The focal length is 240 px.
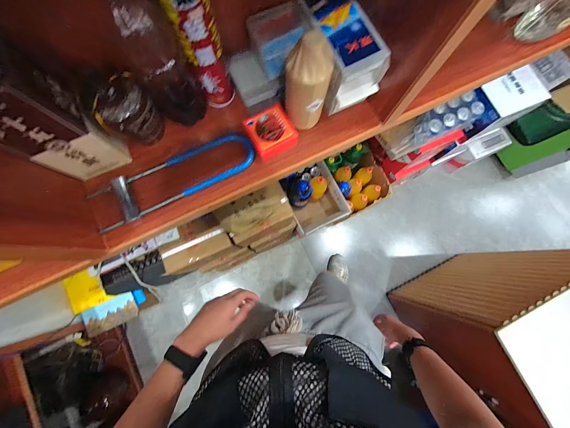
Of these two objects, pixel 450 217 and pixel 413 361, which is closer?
pixel 413 361

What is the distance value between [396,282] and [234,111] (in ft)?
4.364

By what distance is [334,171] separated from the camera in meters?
1.385

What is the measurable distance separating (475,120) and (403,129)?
357mm

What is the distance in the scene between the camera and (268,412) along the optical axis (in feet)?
0.940

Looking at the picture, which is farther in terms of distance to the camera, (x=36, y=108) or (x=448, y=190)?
(x=448, y=190)

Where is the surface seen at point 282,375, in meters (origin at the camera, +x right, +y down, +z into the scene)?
(-0.003, 0.207, 0.314)

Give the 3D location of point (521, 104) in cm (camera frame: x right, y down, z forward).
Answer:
(93.6, -43.3, 96.9)

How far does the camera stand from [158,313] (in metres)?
1.375

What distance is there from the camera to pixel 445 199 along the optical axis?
1.561 metres

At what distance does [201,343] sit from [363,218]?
4.212 ft

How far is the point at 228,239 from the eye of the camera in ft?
2.655

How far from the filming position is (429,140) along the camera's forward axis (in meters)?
0.973

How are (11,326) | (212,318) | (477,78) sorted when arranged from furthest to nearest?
1. (11,326)
2. (477,78)
3. (212,318)

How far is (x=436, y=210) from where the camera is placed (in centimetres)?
154.7

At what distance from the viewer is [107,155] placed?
0.471 m

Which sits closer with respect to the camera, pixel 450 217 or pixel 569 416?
pixel 569 416

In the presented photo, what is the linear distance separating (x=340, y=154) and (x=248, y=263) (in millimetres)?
808

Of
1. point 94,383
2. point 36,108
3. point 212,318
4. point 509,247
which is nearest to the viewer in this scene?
point 36,108

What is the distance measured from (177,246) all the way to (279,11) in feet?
2.224

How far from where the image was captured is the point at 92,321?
3.674 feet

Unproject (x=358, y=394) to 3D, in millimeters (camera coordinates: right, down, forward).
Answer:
(105, 258, 350)

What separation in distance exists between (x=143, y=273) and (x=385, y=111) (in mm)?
996
